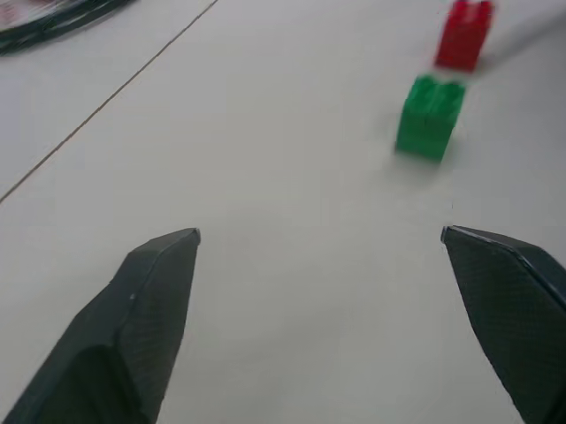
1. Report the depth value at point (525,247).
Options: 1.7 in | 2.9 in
2.9 in
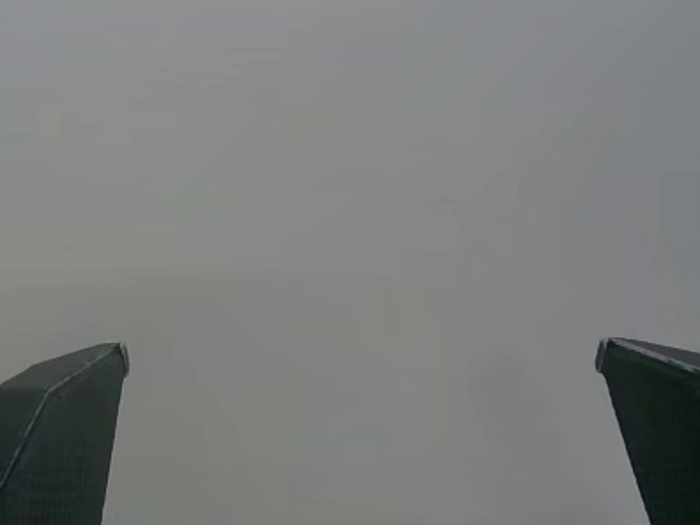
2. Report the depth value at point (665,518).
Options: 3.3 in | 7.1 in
3.3 in
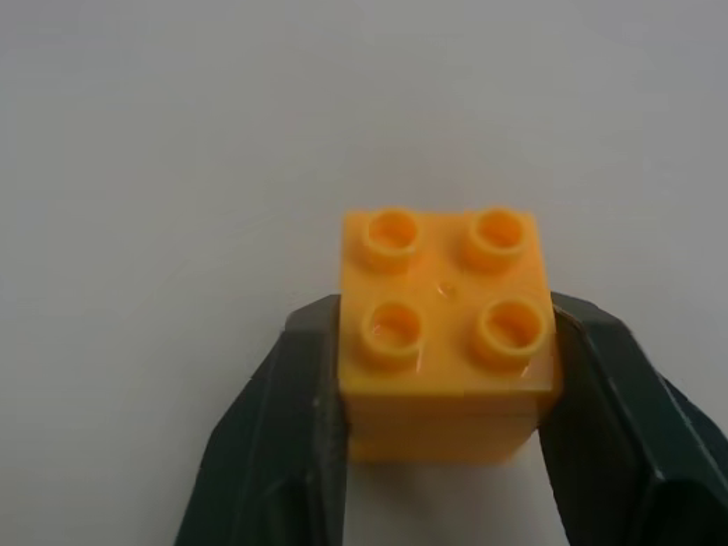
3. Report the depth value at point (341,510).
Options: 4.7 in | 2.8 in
2.8 in
